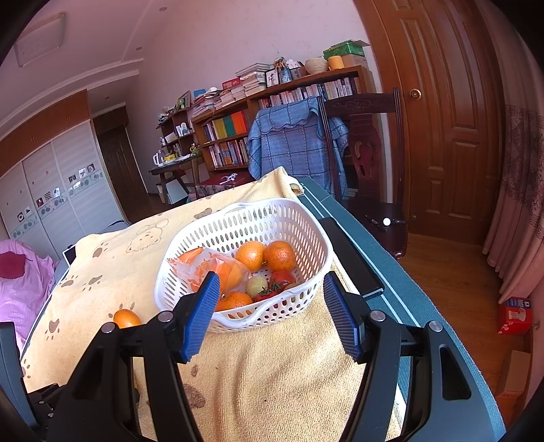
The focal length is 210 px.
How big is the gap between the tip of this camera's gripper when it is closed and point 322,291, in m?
0.098

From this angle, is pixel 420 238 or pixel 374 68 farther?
pixel 420 238

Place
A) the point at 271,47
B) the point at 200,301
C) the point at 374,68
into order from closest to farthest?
1. the point at 200,301
2. the point at 374,68
3. the point at 271,47

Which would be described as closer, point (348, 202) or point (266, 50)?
point (348, 202)

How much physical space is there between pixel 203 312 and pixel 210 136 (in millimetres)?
2076

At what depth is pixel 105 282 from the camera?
0.980ft

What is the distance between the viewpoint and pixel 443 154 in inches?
33.84

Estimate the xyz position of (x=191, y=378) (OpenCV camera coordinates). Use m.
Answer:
(-0.075, 0.149, 0.149)

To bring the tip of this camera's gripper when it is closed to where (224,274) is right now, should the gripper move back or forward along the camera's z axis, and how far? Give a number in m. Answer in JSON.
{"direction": "forward", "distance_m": 0.061}

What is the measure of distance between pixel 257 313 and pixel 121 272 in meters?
0.337

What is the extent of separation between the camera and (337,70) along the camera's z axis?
32.74 inches

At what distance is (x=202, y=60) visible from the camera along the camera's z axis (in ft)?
5.262

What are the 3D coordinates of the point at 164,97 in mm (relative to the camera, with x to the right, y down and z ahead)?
(-1526, -1820, 2365)

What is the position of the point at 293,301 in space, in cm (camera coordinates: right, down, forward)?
(1.9, 6.0, 15.3)

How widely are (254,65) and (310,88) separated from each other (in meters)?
0.427

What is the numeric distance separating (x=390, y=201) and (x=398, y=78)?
0.811 m

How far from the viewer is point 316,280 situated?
0.461 feet

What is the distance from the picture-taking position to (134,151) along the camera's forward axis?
13.856 ft

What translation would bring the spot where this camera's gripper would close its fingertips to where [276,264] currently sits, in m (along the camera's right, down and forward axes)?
(0.007, 0.010, 0.101)

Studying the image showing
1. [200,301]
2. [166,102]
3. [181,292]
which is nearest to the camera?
[200,301]

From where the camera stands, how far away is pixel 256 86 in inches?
46.66

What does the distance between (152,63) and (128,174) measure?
9.423 ft

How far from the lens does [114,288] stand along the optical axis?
0.279 m

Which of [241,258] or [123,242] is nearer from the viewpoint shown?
[241,258]

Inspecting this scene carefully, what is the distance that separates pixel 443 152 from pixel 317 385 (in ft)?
4.362

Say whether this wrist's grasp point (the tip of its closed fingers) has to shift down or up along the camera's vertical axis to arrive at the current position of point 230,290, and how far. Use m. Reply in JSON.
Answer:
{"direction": "down", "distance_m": 0.031}

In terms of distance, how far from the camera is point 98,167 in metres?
2.539
